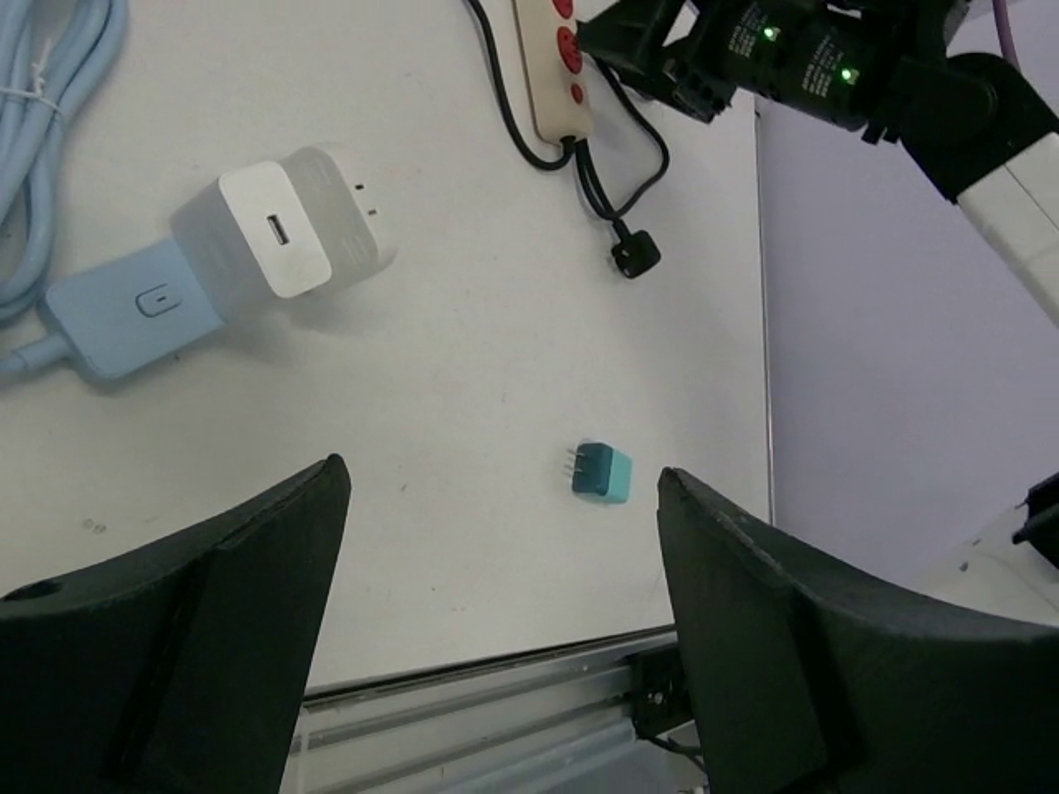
**Hey, could you tell me where the white USB charger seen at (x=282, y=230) sits relative to the gripper camera? Give me x, y, z in cm, with the axes defined as x forward, y right, z down.**
(26.8, -10.2, -7.1)

